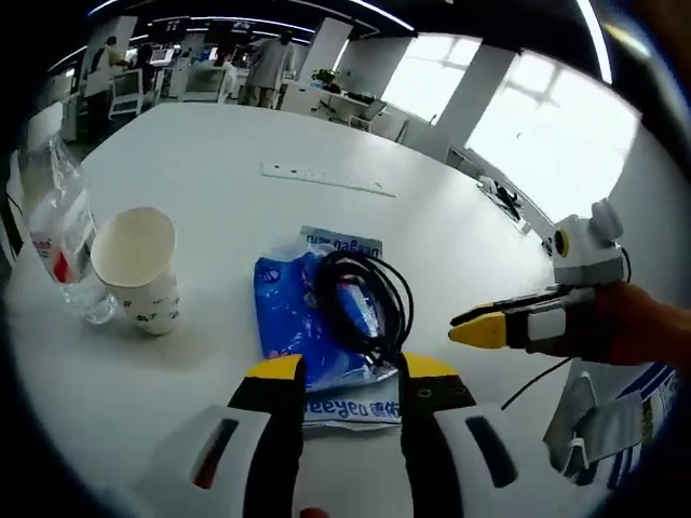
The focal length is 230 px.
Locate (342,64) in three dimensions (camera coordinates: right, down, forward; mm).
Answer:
(-236, -4895, 4236)

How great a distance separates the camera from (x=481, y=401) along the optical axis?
19.7 centimetres

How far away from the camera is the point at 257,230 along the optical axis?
0.838 feet

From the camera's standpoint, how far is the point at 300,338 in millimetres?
161

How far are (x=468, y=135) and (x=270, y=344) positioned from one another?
3150 millimetres

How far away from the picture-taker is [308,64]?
391.0 cm

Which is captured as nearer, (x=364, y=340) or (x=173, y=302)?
(x=173, y=302)

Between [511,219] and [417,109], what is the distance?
3018 mm

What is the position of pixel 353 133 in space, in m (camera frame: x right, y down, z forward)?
(0.006, -0.502, 0.828)

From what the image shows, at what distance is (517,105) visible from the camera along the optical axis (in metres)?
1.682

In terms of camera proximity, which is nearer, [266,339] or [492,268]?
[266,339]

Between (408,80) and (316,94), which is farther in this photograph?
(408,80)

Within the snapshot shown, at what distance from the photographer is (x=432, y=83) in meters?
2.739

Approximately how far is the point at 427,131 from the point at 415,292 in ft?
5.317

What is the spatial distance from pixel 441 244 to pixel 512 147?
253.9 centimetres

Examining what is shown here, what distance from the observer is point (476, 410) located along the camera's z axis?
0.179 ft

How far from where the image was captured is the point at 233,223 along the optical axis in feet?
0.811
